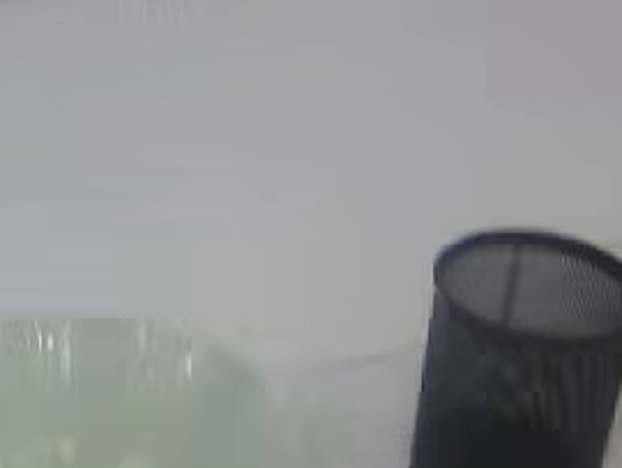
For this image, determine the depth of the surface at (452, 213).
Approx. 71 cm
For this image, determine the depth of the surface at (143, 169).
Approx. 74 cm
For this image, determine the depth of the surface at (26, 81).
Approx. 85 cm
For this image, determine the depth of the surface at (473, 441).
Approx. 45 cm
For this image, determine the depth of the surface at (335, 337).
Approx. 59 cm
For this image, determine the depth of the surface at (533, 227).
Approx. 70 cm
If I'm looking through this camera, how far away is the surface at (404, 8)?
Approx. 102 cm
